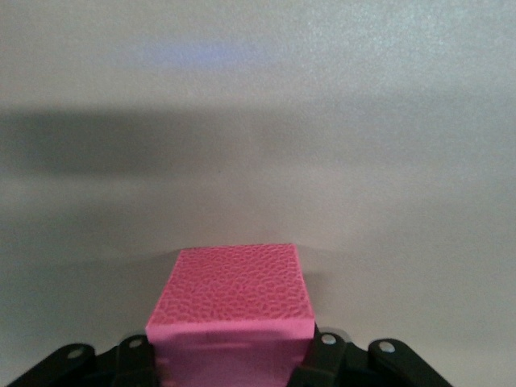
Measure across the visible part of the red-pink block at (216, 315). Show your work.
True size ≈ 5.9 cm
Edges: (151, 315), (313, 315)
Size in pixels = 313 − 151 = 162 px
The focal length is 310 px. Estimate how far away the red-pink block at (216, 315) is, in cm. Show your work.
Distance from the camera = focal length × true size / size in pixels = 310 × 5.9 / 162 = 11.3 cm
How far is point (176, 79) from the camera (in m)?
0.135
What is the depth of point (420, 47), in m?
0.132
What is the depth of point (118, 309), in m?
0.175
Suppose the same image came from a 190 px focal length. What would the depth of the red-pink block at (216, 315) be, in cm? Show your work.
Distance from the camera = focal length × true size / size in pixels = 190 × 5.9 / 162 = 6.9 cm
